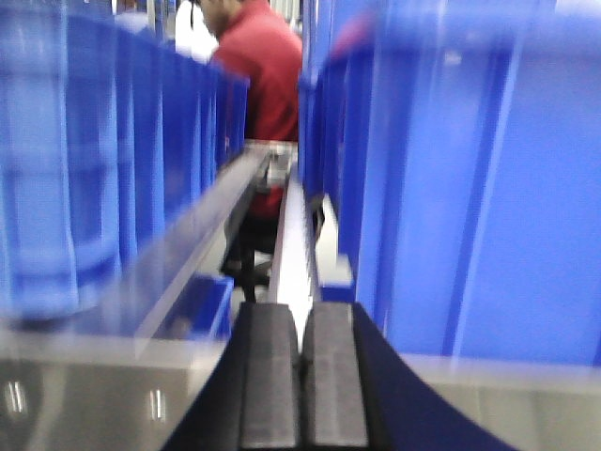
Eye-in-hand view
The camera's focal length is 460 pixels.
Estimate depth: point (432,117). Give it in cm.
19.5 centimeters
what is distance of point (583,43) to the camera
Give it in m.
0.177 meters
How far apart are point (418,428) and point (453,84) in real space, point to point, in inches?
6.0 inches
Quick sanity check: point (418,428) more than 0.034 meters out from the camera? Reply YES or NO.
YES
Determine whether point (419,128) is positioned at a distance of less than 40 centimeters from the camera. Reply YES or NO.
YES
